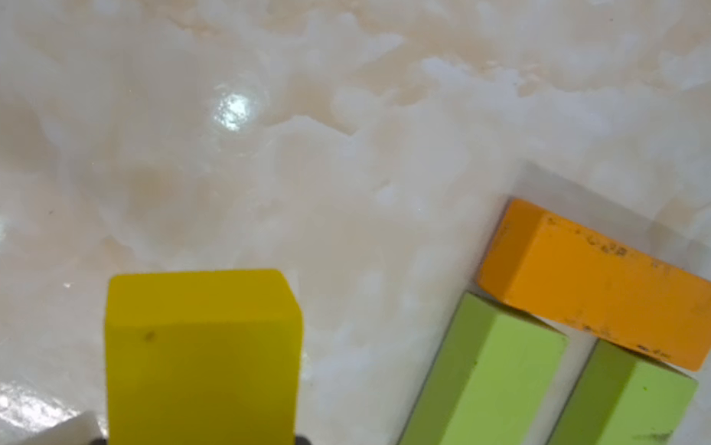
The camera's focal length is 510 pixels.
<question>Tell me how far into the scene the surface at (483,407) sits, measured from the camera. Tell me briefly.</question>
<answer>About 0.179 m from the camera.</answer>
<question>Estimate how far from the lens the surface at (591,296) is. Tell me briefly.</question>
<answer>The surface at (591,296) sits about 0.186 m away.</answer>
<question>How much distance lies between the surface at (432,222) and the surface at (591,296), point to point? Tell me briefly.</question>
<answer>Somewhere around 0.053 m.</answer>
<question>camera to the surface at (190,417) distance pls
Tell me briefly.</question>
<answer>Depth: 0.075 m.</answer>
<question>What is the distance between the camera and the surface at (340,376)? Tell me briefly.</question>
<answer>Maybe 0.171 m.</answer>
<question>How far off is the surface at (432,222) from whoever took this picture? Tell me briefly.</question>
<answer>The depth is 0.171 m.</answer>
